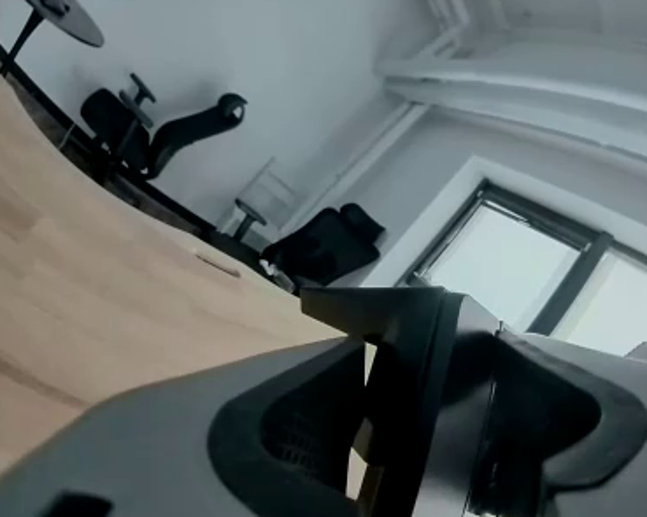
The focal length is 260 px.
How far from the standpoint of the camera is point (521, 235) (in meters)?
1.324

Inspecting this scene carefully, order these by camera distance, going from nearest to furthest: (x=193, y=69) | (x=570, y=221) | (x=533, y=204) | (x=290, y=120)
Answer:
(x=570, y=221)
(x=533, y=204)
(x=193, y=69)
(x=290, y=120)

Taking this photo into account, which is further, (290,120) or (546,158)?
(290,120)

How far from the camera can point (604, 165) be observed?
789 millimetres

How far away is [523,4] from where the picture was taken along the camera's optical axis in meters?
1.150

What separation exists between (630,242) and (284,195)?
8.036 feet

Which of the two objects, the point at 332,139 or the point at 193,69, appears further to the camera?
the point at 332,139

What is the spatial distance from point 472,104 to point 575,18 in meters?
1.332

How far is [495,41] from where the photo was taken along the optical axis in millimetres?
1540

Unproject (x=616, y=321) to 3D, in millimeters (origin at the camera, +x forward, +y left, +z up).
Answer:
(804, -1375, -415)

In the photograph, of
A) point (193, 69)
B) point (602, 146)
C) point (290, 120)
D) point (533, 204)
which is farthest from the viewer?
point (290, 120)

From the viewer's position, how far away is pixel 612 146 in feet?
2.157

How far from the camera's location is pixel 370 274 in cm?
168.2

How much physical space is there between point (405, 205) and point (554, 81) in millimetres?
1182

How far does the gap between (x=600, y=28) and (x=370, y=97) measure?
2.055 meters

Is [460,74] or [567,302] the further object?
[460,74]

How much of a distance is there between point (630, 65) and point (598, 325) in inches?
67.00

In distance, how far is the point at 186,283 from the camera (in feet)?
1.658

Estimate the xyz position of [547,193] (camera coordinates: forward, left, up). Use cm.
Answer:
(107.5, -121.0, 32.5)

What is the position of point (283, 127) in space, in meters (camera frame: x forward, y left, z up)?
(2.023, 0.367, 1.010)

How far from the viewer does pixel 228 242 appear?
145.8cm

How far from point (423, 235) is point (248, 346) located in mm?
1453

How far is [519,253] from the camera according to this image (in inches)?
51.42
